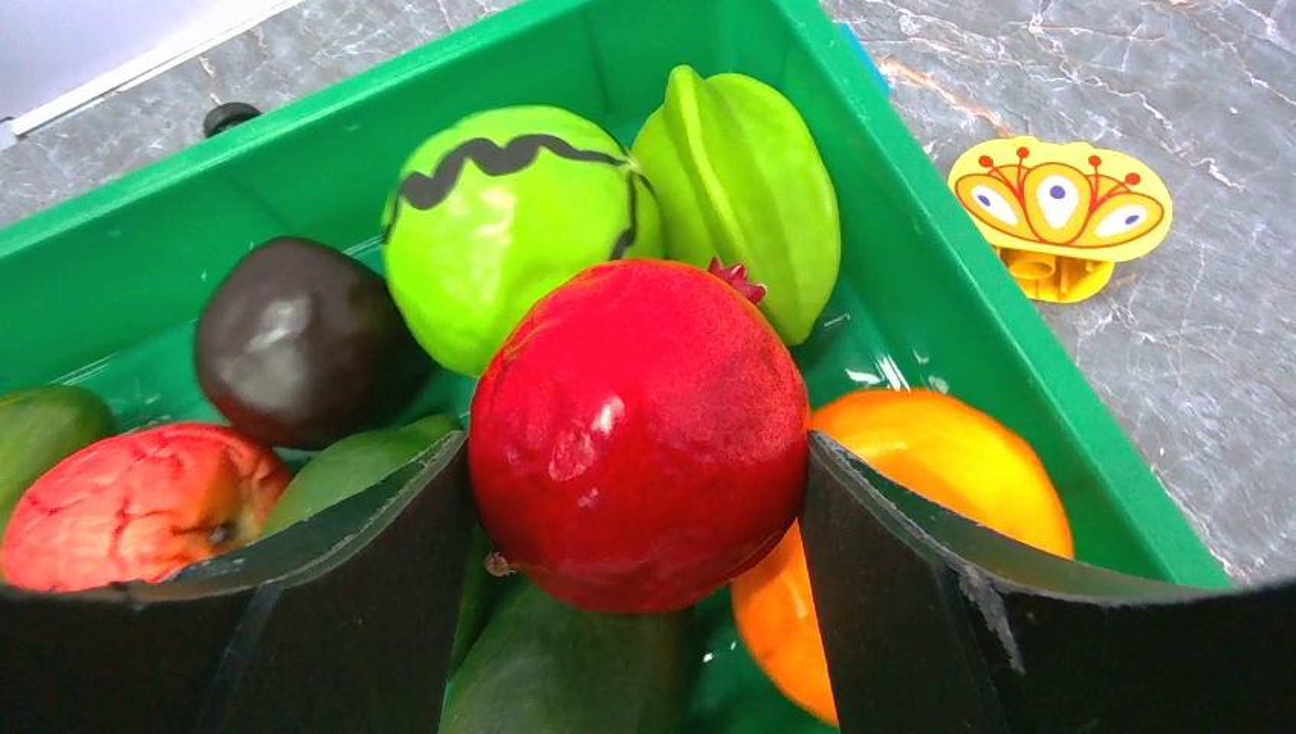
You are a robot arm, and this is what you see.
Is the crackled red fake fruit seen at (641, 409) more than 10 centimeters wide from edge to edge?
no
The crackled red fake fruit seen at (641, 409) needs to end up where the lime-green fruit seen at (520, 205) is; how far left/right, up/down and forward/back should it go by the camera's axes? [centimetres]
2.9 centimeters left; 4.6 centimeters up; 4.6 centimeters forward
